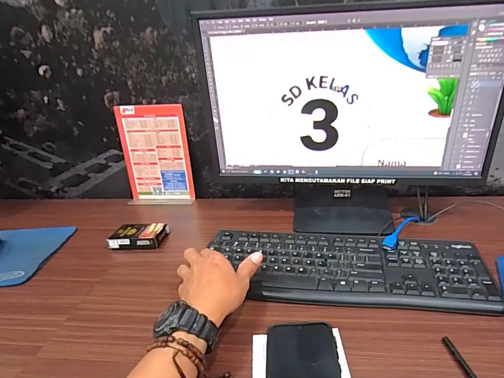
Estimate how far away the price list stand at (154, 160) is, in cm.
72.7
